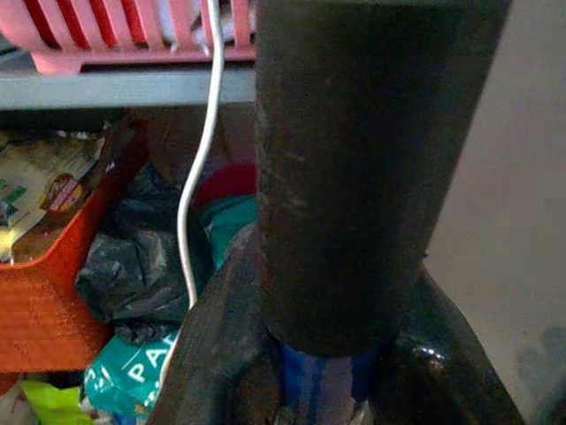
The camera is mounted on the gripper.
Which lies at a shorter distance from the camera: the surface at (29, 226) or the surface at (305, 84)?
surface at (305, 84)
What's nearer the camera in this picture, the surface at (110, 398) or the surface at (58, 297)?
surface at (58, 297)
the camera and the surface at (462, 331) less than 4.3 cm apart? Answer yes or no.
no
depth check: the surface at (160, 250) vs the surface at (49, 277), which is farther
surface at (160, 250)
